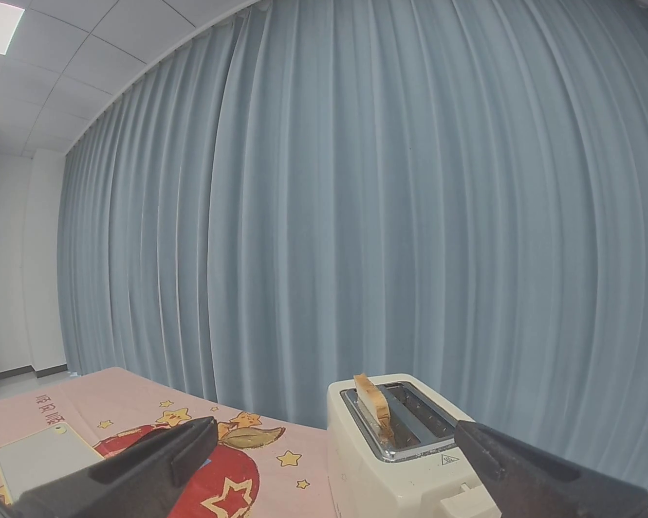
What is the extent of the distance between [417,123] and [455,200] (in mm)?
345

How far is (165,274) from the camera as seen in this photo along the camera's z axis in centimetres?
135.1

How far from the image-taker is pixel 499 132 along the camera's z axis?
0.763 m

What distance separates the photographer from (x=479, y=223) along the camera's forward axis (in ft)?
2.628

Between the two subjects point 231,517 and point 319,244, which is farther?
point 319,244

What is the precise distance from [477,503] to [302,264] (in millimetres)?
938

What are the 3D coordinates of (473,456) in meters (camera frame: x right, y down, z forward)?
(0.055, 0.071, 0.065)

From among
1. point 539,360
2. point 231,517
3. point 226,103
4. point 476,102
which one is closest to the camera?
point 231,517

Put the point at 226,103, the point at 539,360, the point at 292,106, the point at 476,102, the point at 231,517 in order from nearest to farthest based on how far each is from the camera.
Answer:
1. the point at 231,517
2. the point at 539,360
3. the point at 476,102
4. the point at 292,106
5. the point at 226,103

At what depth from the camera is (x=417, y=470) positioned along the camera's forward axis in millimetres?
138

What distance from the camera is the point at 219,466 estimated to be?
31.1 centimetres

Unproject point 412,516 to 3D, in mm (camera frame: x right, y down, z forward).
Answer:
(58, 171, 109)

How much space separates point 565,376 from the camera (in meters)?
0.612

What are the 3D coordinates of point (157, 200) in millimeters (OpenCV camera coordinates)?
(-1051, -400, 1446)

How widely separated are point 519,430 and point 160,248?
198.7 cm

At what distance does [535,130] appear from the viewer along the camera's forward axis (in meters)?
0.710

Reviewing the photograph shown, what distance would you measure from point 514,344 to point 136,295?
2.091 m

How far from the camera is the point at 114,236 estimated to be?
1.635 m

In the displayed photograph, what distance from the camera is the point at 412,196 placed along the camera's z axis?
2.948 feet

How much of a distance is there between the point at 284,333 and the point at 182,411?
0.557m

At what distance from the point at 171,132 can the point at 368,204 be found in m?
1.387

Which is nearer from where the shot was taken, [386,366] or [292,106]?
[386,366]

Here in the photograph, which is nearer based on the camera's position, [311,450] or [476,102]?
[311,450]
